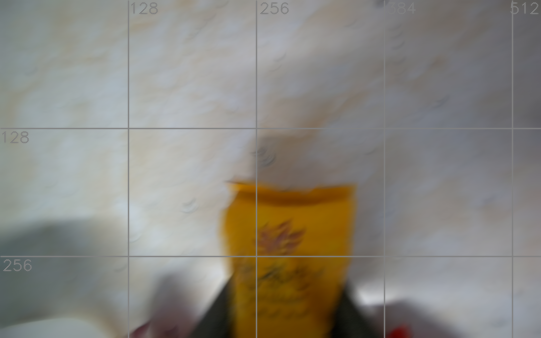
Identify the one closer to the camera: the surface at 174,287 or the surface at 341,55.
The surface at 341,55.
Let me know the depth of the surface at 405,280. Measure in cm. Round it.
Approx. 10 centimetres.
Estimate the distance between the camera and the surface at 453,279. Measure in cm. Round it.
Approx. 9 centimetres.
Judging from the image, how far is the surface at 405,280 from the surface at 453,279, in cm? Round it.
Approx. 2 centimetres.
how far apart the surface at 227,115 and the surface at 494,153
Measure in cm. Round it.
Approx. 13 centimetres.
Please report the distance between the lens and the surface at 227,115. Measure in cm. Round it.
Approx. 11 centimetres.
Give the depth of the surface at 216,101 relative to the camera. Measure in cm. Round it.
Approx. 11 centimetres.
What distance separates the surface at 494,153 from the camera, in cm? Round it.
Approx. 9 centimetres.
